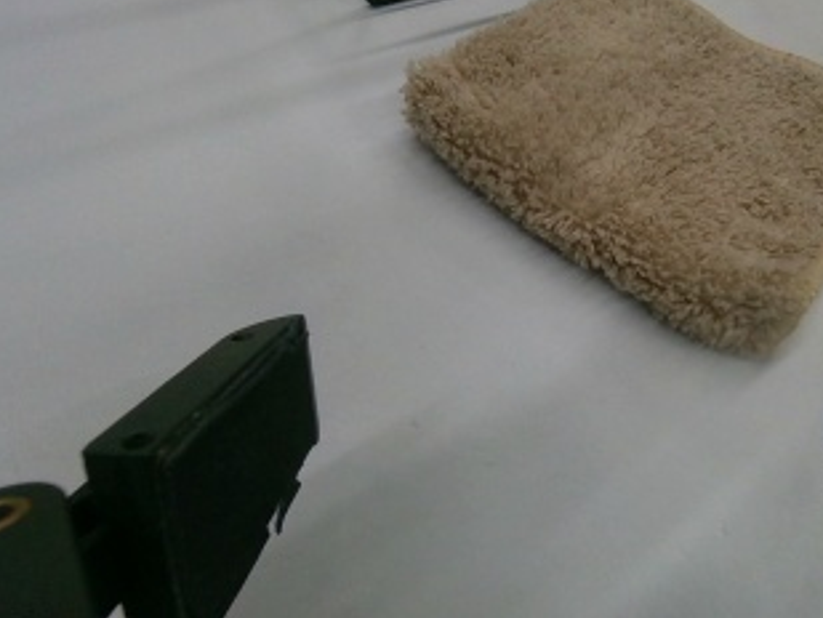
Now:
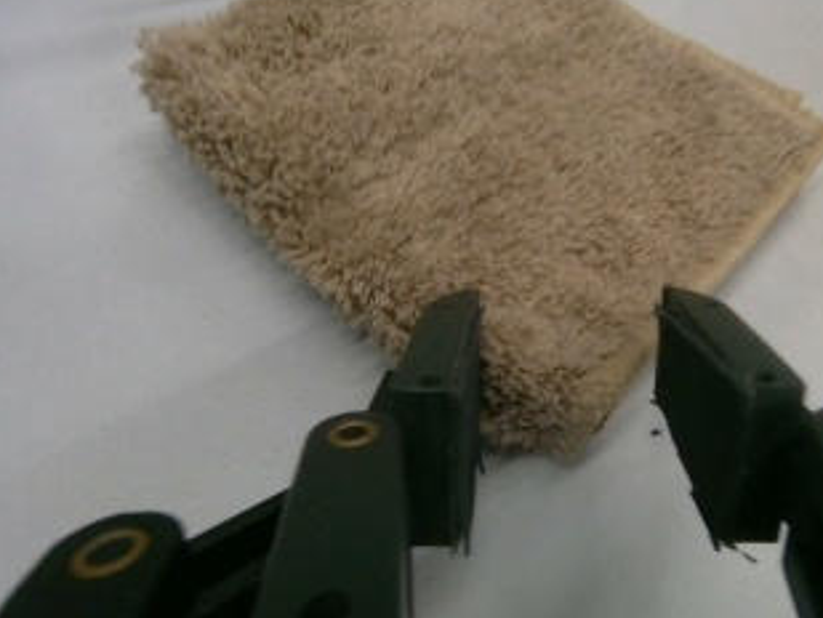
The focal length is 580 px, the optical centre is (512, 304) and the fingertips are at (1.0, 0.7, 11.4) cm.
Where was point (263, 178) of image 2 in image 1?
[512, 161]
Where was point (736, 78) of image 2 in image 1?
out of view
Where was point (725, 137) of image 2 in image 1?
out of view
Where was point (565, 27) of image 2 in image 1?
[693, 48]
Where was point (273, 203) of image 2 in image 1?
[522, 179]
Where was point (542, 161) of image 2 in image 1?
[706, 142]
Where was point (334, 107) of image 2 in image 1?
[549, 110]
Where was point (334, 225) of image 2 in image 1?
[568, 192]
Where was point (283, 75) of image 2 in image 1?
[505, 90]
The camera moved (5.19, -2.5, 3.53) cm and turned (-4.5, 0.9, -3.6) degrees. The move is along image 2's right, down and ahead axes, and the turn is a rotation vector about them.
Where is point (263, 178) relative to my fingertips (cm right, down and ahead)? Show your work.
In image 1: (512, 161)
Lens distortion: small
Corrected for the turn = (512, 161) rotated by (4.5, -0.9, 3.6) degrees = (513, 112)
Parallax in x = 513 - 263 = 250 px
Pixels from centre = 513 - 512 = 1 px
Depth = (focal length × move right - pixels from centre × move ahead) / parallax = (580 × 5.19 - 1 × 3.53) / 250 = (3010.2 - 3.53) / 250 = 3006.67 / 250 = 12.0 cm
Right of the camera = (x - centre x) × depth / focal length = (263 - 512) × 12.0 / 580 = -5.2 cm
Down from the camera = (y - centre y) × depth / focal length = (178 - 304) × 12.0 / 580 = -2.6 cm
Offset = (right, down, depth) - fingertips = (-5.2, -2.6, 12.0) - (1.0, 0.7, 11.4) = (-6.2, -3.3, 0.6) cm
Would the fingertips close on that exact spot? no
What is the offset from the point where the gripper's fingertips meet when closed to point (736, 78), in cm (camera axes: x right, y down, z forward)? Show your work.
In image 1: out of view, so can't triangulate
Depth by eye ≈ 16.4 cm
Right of the camera = (x - centre x) × depth / focal length = (736 - 512) × 16.4 / 580 = 6.3 cm
Down from the camera = (y - centre y) × depth / focal length = (78 - 304) × 16.4 / 580 = -6.4 cm
Offset = (right, down, depth) - fingertips = (6.3, -6.4, 16.4) - (1.0, 0.7, 11.4) = (5.3, -7.1, 5.0) cm
Would the fingertips close on that exact spot? no
